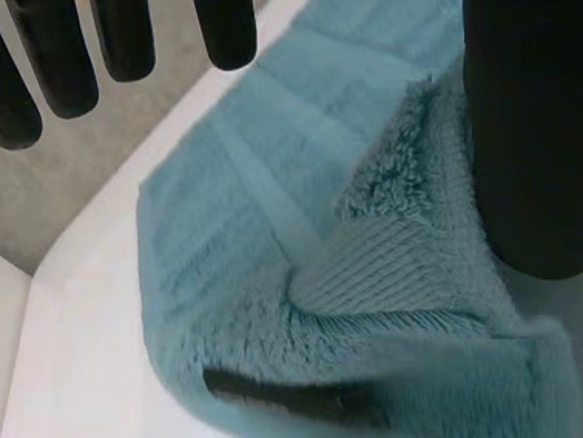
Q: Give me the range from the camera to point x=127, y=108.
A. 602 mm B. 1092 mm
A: A
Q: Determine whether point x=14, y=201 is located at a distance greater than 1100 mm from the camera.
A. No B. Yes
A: A
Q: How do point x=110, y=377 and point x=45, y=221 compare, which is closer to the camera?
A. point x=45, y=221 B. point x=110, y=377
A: B
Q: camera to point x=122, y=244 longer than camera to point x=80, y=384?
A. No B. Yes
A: B
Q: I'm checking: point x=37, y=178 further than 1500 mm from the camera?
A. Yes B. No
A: B
